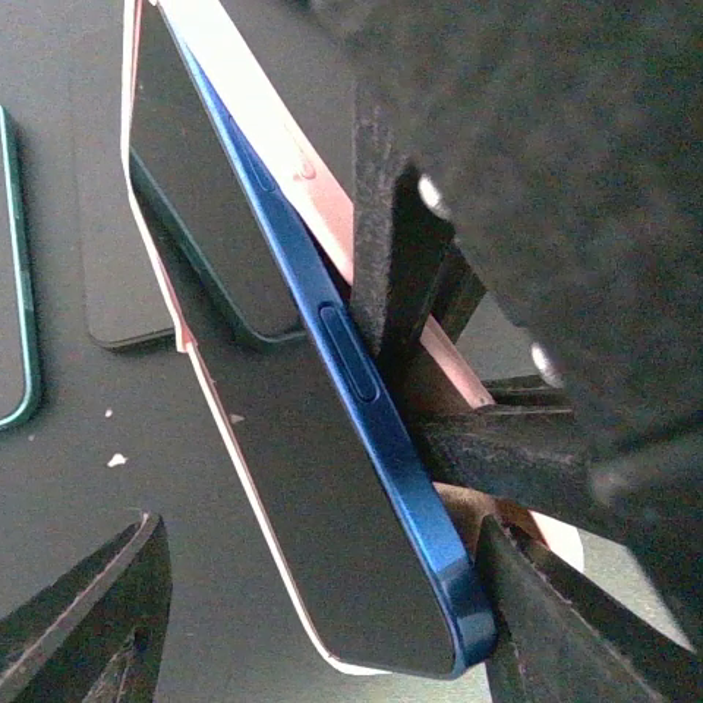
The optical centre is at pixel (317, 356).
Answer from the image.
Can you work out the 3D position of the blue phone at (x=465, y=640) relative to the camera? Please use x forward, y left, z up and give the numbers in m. (0.081, -0.021, -0.040)
